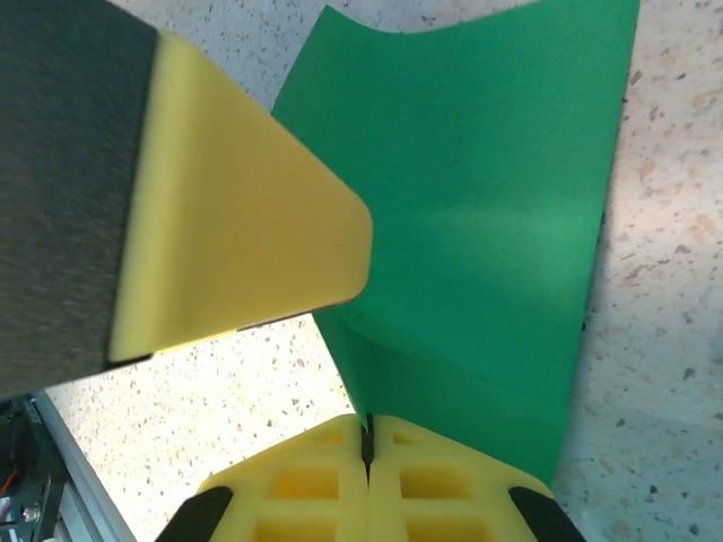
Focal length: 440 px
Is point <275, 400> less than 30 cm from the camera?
Yes

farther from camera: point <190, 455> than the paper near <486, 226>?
Yes

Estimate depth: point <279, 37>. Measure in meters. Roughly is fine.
Approx. 0.21 m

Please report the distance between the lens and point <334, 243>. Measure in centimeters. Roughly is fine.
Approx. 7 cm

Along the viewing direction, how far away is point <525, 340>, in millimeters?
Approx. 110 mm

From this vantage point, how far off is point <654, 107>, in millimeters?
Approx. 99 mm

